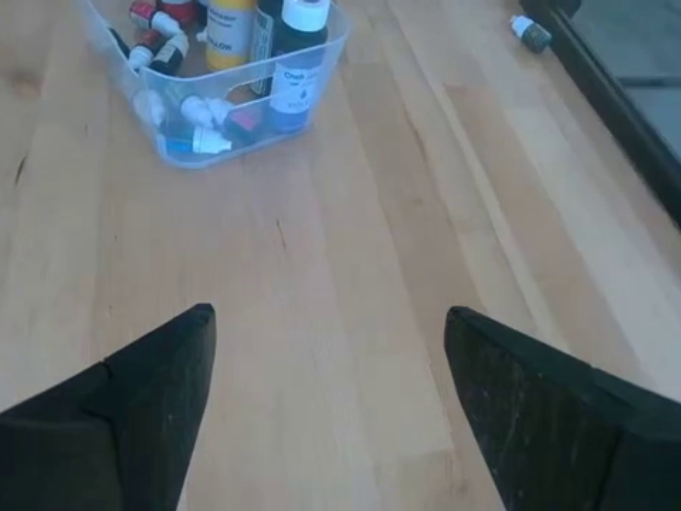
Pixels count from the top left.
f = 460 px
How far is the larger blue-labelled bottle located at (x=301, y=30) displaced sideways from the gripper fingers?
Close to 2 millimeters to the left.
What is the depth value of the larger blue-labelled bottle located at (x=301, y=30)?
Estimated at 273 millimeters.
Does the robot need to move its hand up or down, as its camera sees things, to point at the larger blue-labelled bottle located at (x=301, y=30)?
I'd say up.
